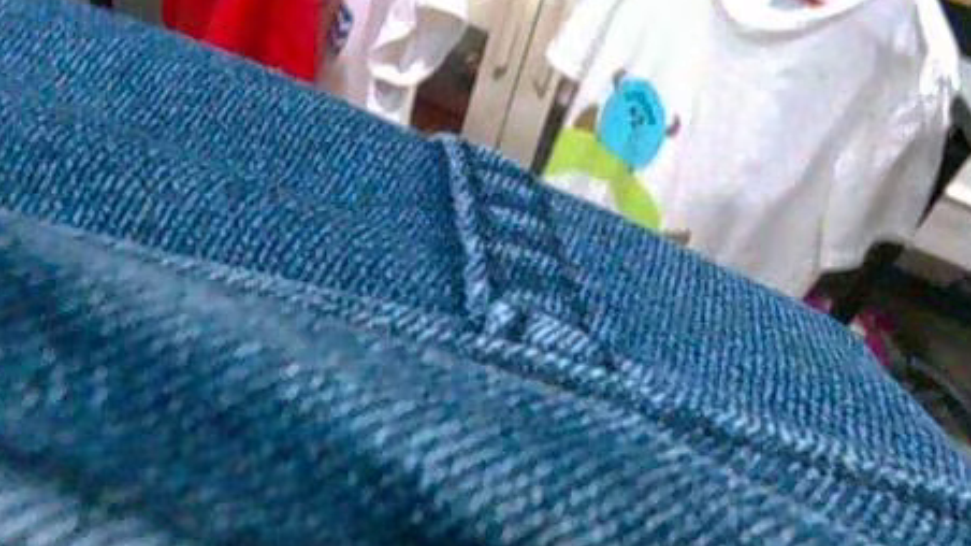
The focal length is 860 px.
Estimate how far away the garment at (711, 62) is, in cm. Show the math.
Real size ≈ 38.6 cm
Edges: (581, 4), (938, 163)
Size in pixels = √((938 - 581)² + (163 - 4)²) = 391 px
Distance from the camera = focal length · real size / size in pixels = 860 · 38.6 / 391 = 84.9 cm
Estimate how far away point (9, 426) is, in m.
0.066
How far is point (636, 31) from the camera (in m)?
0.871
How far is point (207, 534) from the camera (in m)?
0.066
